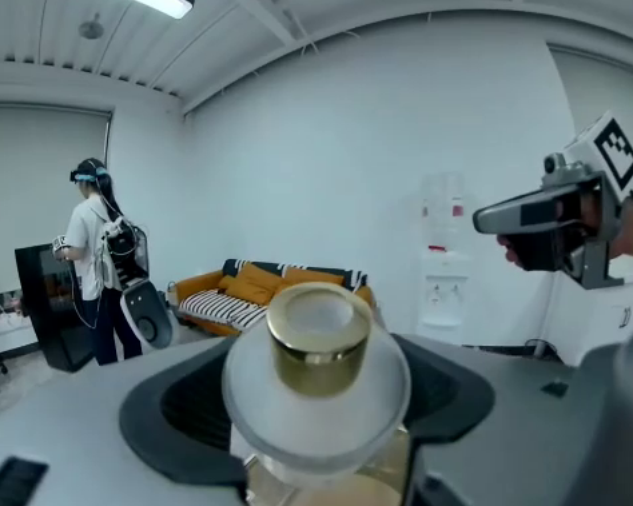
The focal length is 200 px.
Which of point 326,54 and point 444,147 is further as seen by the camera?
point 326,54

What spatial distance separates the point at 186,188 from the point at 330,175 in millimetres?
2290

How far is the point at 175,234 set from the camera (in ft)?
8.288

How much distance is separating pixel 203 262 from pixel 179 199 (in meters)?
0.987

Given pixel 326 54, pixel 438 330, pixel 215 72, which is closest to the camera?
pixel 438 330

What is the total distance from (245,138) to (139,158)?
1.515 m

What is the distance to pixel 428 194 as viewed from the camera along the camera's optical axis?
3.736 feet

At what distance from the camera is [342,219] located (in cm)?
165.7

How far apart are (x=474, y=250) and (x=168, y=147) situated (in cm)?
369.3

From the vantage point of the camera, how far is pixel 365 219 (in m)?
1.571

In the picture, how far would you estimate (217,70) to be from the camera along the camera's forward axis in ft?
5.714

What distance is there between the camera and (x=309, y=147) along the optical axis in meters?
1.666

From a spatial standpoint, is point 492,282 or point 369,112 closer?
point 492,282

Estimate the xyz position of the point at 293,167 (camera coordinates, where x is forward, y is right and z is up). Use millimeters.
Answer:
(1772, -218, 797)

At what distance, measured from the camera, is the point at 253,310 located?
5.313 ft

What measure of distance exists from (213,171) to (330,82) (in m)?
1.752

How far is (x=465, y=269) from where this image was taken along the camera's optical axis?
1039 millimetres

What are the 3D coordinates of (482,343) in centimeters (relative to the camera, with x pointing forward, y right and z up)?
(130.7, 133.9, -75.8)

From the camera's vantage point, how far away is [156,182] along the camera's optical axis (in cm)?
220.7

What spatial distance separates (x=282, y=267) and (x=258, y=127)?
150.7 cm

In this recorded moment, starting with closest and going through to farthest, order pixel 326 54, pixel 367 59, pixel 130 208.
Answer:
pixel 367 59 < pixel 326 54 < pixel 130 208

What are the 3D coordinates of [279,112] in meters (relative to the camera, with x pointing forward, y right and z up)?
(1.728, -0.367, 1.399)

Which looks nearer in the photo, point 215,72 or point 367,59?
point 367,59
